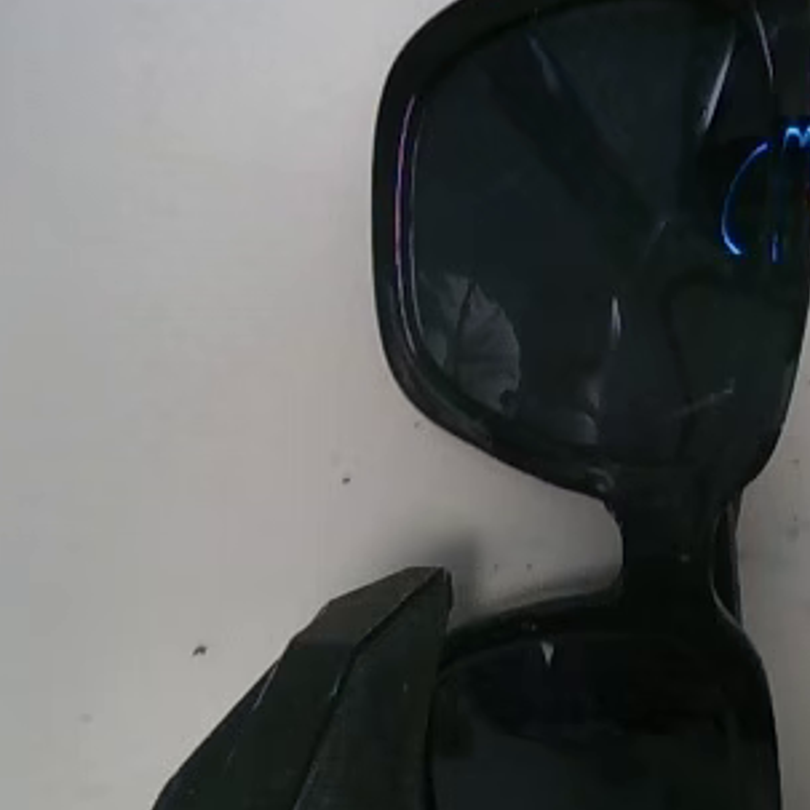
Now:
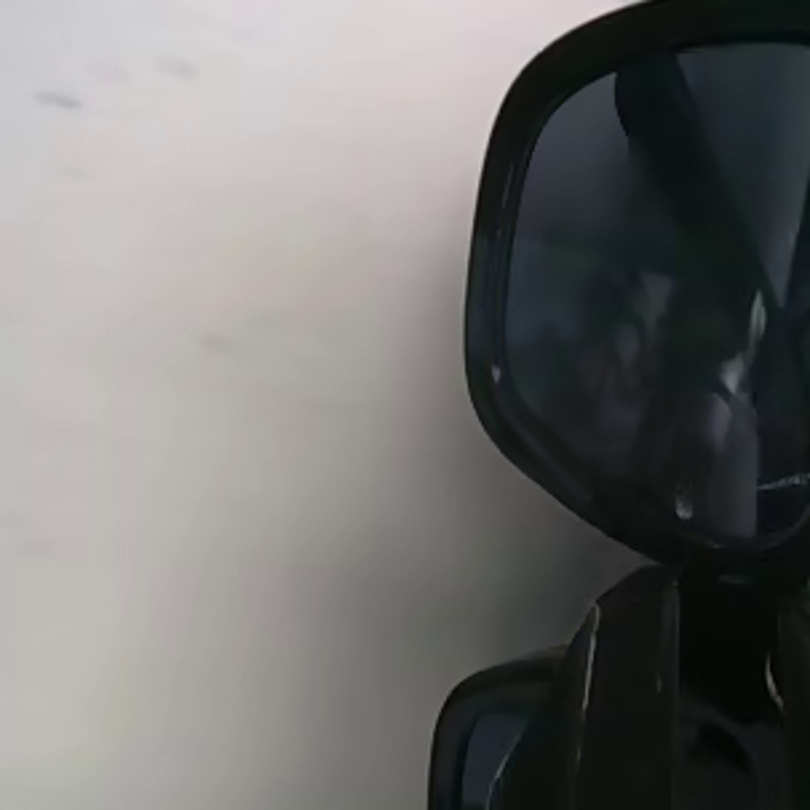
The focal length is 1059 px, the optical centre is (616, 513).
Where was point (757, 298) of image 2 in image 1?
moved
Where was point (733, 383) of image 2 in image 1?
moved
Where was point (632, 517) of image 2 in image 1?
moved
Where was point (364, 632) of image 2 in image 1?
out of view
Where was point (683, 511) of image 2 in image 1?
moved
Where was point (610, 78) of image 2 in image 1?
moved
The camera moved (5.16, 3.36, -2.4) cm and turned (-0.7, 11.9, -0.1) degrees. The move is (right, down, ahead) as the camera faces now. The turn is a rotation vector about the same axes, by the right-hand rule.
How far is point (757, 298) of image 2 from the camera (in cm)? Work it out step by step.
Same point in image 1: it moved, so can't triangulate
Depth ≈ 11.3 cm
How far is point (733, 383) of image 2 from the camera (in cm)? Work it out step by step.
Same point in image 1: it moved, so can't triangulate
Depth ≈ 11.6 cm
